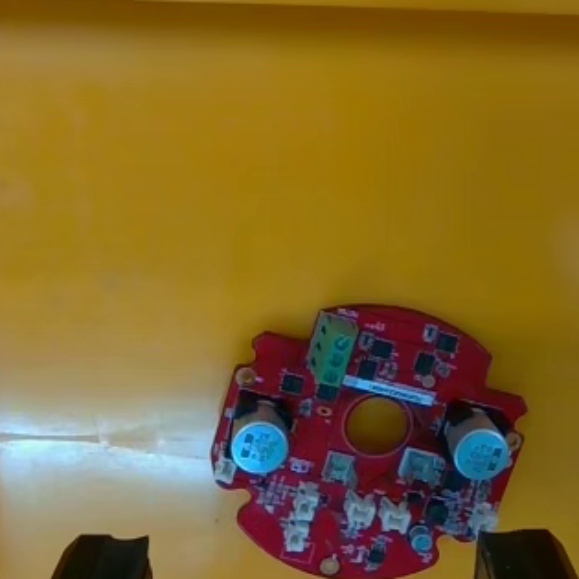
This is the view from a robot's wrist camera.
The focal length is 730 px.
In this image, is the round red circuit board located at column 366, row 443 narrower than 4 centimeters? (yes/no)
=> No.
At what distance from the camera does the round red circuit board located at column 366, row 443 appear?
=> Approx. 222 millimeters.
